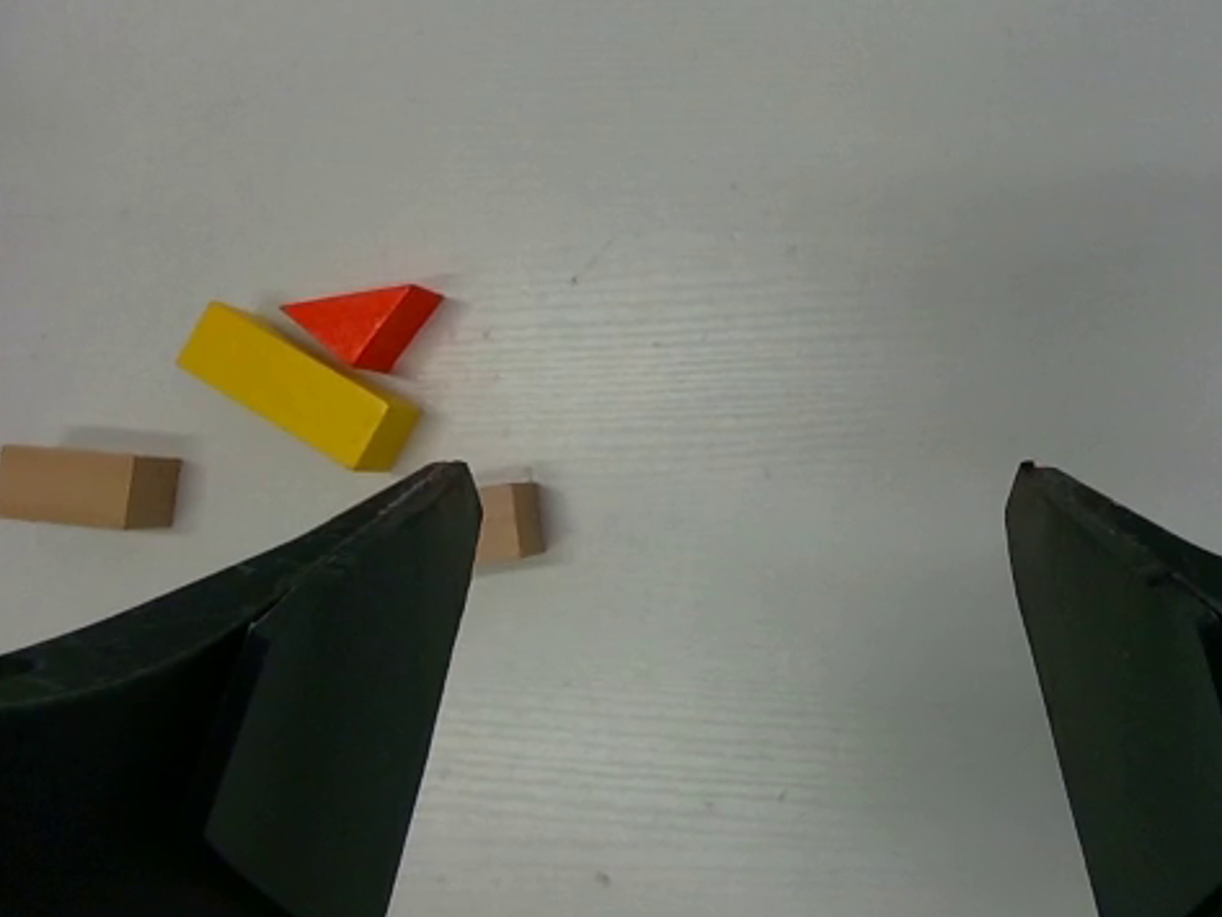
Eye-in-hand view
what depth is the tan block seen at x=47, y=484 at Around 33.6 cm.
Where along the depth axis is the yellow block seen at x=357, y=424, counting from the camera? Around 32.5 cm.
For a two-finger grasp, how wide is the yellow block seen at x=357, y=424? Around 2.4 cm.
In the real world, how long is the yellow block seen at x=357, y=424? Around 7.8 cm.
